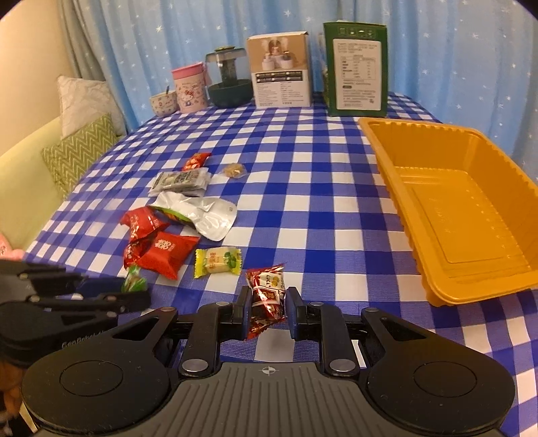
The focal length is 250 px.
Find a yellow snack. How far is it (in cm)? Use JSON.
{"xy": [218, 262], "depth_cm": 22.4}
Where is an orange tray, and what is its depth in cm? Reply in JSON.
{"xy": [471, 215], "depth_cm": 23.3}
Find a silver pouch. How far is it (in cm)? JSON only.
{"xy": [202, 215], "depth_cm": 26.5}
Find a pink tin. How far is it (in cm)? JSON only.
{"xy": [190, 87], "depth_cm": 58.9}
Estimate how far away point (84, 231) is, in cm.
30.4
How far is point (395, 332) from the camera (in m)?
0.074
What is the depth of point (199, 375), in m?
0.053
